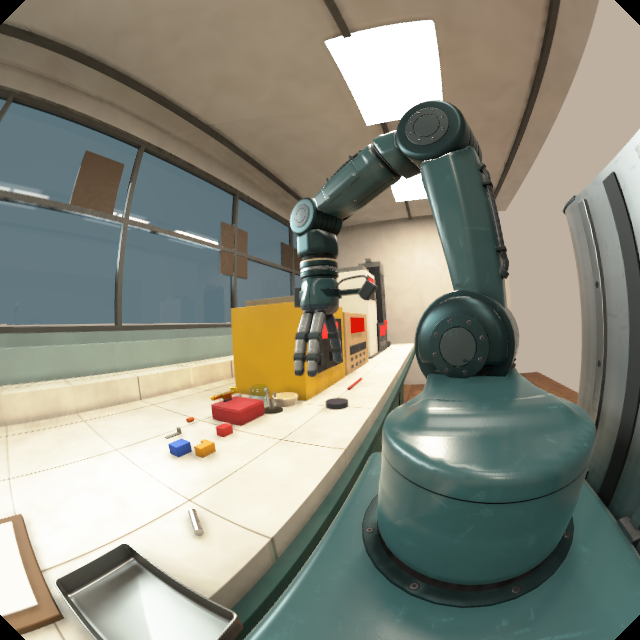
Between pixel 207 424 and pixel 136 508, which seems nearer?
pixel 136 508

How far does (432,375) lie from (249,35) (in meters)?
2.29

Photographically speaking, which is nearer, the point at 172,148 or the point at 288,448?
the point at 288,448

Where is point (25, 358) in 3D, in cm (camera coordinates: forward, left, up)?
(61.4, 130.1, -17.0)

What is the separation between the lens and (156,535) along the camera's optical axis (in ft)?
0.84

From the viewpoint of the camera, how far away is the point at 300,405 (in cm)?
103.2

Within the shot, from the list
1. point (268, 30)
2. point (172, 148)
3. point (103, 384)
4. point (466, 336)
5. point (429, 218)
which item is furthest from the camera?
point (429, 218)

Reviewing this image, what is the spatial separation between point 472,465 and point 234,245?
3.33m

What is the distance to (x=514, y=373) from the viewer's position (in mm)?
188

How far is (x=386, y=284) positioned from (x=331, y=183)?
15.751ft

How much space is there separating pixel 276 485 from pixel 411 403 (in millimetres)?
438

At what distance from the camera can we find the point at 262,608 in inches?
7.82

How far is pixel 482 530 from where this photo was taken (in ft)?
0.21

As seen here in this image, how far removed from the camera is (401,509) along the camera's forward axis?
9.5 centimetres

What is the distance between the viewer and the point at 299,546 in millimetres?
334

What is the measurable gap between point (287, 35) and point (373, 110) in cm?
111.5

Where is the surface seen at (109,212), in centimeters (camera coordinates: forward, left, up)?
(153.3, 172.7, 88.2)

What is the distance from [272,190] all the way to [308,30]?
2626 mm

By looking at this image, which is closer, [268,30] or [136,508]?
[136,508]

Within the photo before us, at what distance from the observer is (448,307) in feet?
0.71

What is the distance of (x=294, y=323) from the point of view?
1110 millimetres

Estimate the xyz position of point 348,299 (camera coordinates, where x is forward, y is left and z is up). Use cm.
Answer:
(244.1, -26.7, 19.2)

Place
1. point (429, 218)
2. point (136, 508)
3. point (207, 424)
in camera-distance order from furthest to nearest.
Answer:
point (429, 218) > point (207, 424) > point (136, 508)
